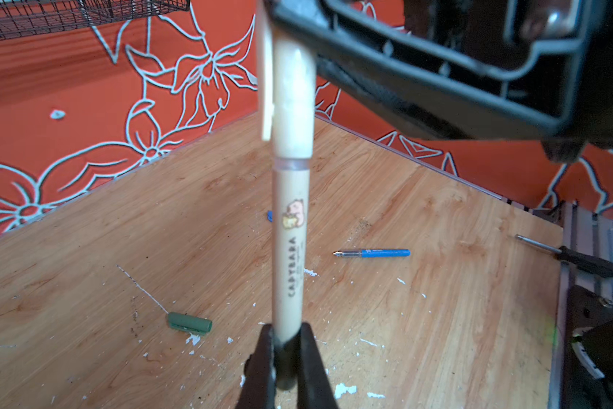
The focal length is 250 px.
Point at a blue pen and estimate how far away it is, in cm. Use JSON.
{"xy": [359, 253], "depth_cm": 39.4}
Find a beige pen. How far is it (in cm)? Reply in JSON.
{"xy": [286, 60], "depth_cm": 6.4}
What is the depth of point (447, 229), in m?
0.439
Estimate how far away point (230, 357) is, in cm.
30.0
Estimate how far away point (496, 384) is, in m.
0.286
